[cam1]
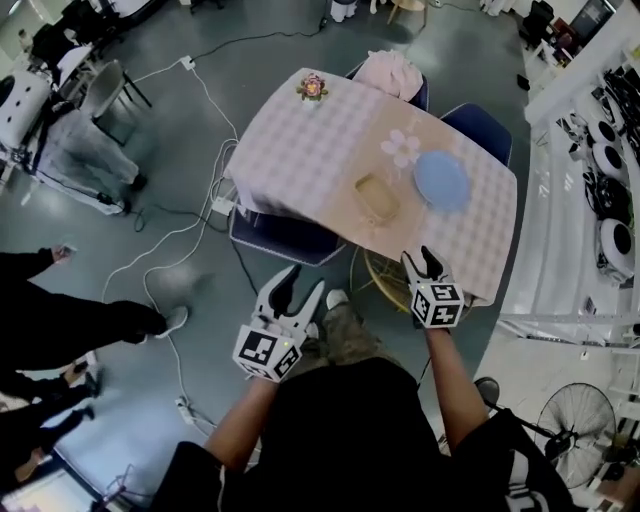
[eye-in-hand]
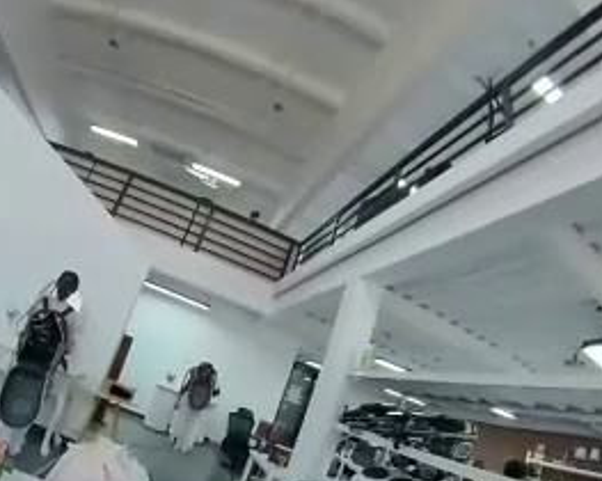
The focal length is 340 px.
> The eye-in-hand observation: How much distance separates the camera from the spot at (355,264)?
3.06 m
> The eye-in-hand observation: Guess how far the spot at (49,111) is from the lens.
6.11 m
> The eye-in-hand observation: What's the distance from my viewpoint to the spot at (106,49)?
5.76 m
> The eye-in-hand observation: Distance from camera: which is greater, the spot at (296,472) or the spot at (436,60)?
The spot at (436,60)
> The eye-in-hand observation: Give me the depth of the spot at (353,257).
3.16 m
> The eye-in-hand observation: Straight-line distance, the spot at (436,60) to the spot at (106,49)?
5.62 m
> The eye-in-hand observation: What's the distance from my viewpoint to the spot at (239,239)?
5.28 m
